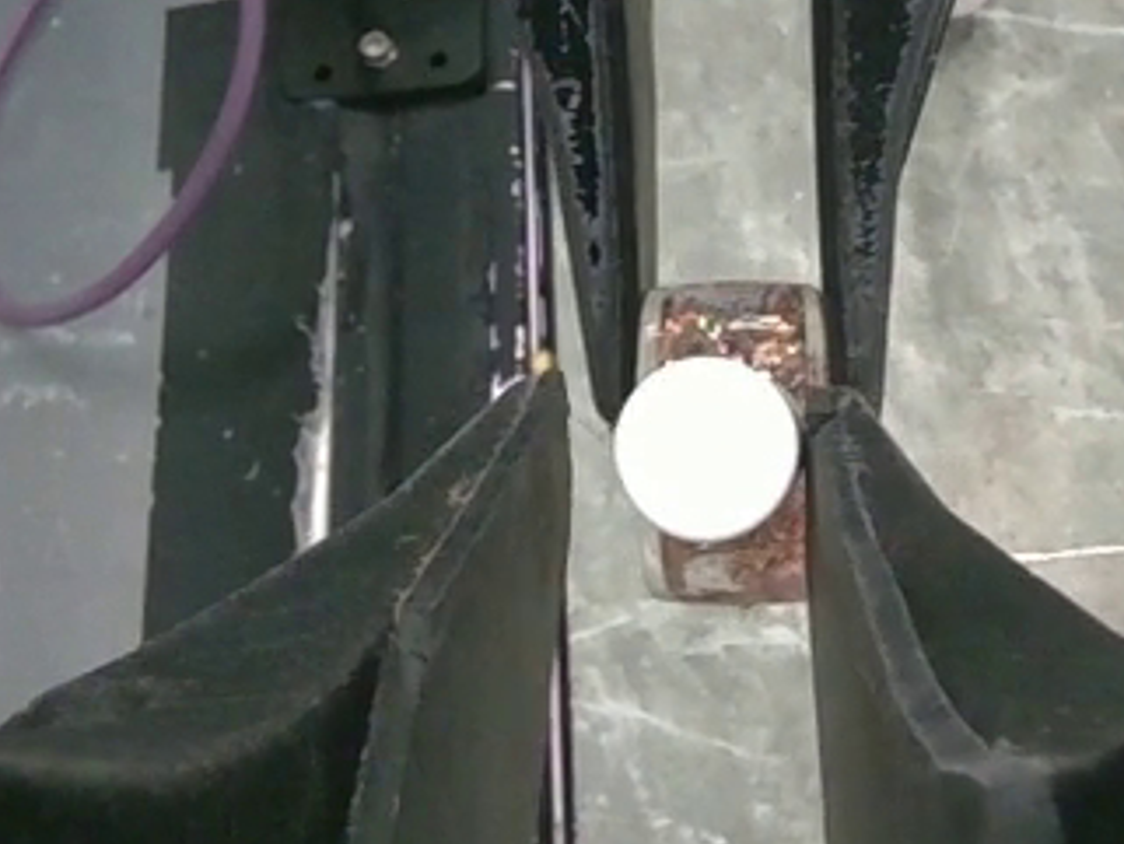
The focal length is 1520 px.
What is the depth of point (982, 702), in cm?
7.4
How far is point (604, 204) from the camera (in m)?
0.159
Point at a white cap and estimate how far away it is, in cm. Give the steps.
Pixel: (702, 429)
Edge pixels: (705, 358), (705, 541)
Size in pixels = 541 - 358 = 183 px
Real size ≈ 1.5 cm
Depth = focal length * real size / size in pixels = 1520 * 1.5 / 183 = 12.5 cm
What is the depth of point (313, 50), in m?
0.524
